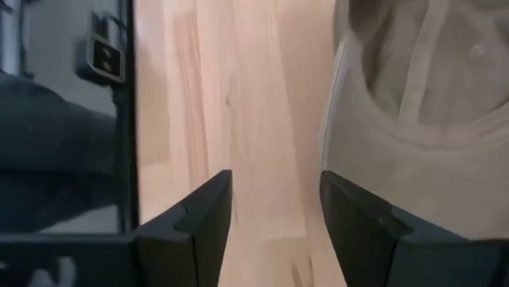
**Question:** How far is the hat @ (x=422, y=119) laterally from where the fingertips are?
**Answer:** For the hat @ (x=422, y=119): 13.3 centimeters to the right.

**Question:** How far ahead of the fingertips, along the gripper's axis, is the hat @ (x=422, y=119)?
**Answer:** Something like 11.5 centimeters.

